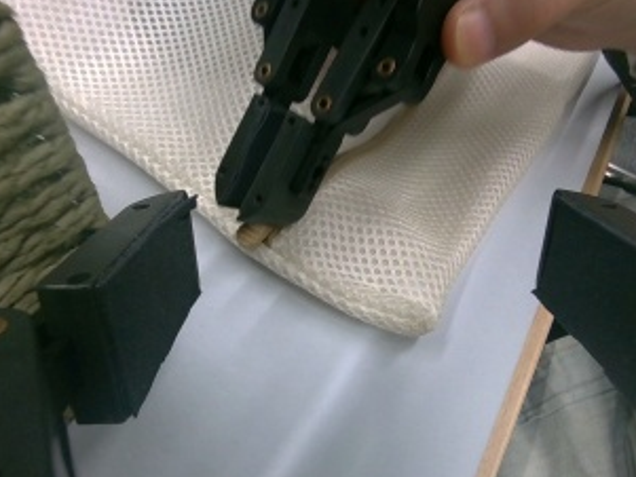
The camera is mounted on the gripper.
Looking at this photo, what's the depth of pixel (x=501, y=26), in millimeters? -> Close to 126mm.
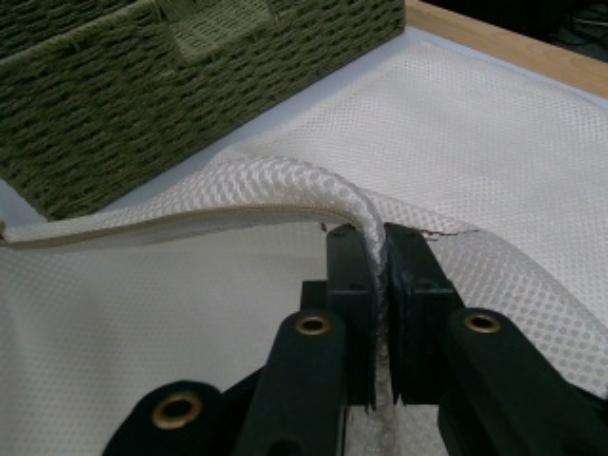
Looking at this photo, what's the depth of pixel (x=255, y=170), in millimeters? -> Close to 148mm.
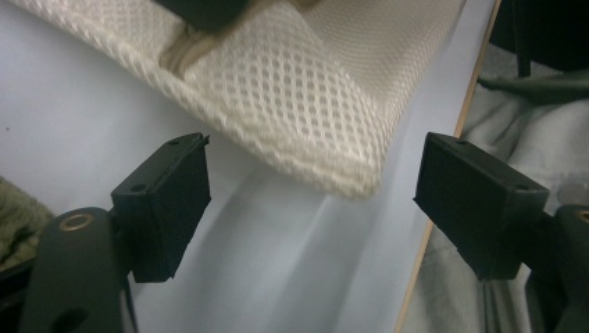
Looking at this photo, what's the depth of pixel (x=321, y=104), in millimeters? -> Close to 90mm.
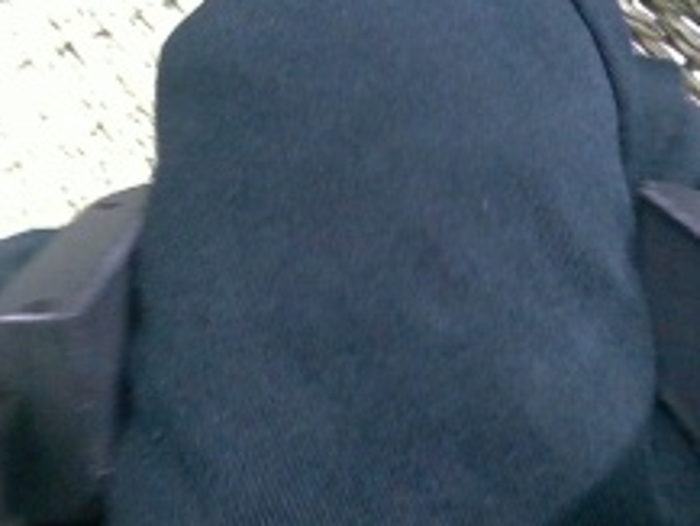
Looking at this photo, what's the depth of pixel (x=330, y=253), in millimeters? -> Close to 87mm.
